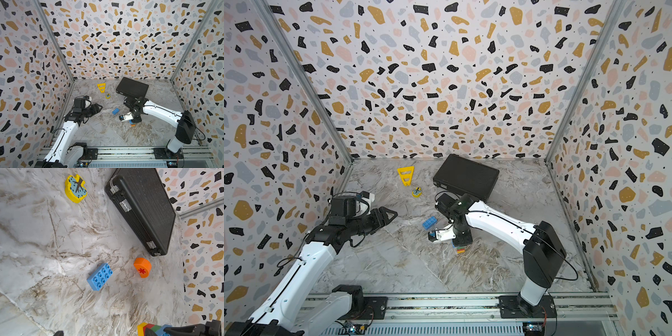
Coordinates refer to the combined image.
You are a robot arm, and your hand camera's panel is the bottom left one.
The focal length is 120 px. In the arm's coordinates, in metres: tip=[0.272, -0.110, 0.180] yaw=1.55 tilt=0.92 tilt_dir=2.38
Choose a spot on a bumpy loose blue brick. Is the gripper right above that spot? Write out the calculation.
Bumpy loose blue brick: pixel (100, 277)
Going straight down, the gripper lands at: (42, 308)
Offset right in the picture ~ 0.113 m
Offset up in the picture ~ 0.056 m
Picture right, in the arm's axes = (cos(yaw), sin(yaw)) = (cos(1.55), sin(1.55)) = (0.021, 1.000)
Picture up, in the arm's axes = (-sin(yaw), cos(yaw)) = (-1.000, 0.021)
Move = offset right * picture right + offset up * picture up = 0.113 * (0.021, 1.000) + 0.056 * (-1.000, 0.021) = (-0.054, 0.114) m
New position = tip + move = (0.272, -0.110) + (-0.054, 0.114) = (0.218, 0.004) m
Length of the move = sqrt((-0.054)**2 + 0.114**2) = 0.126 m
Lined up (within 0.02 m)? 0.126 >= 0.02, so no
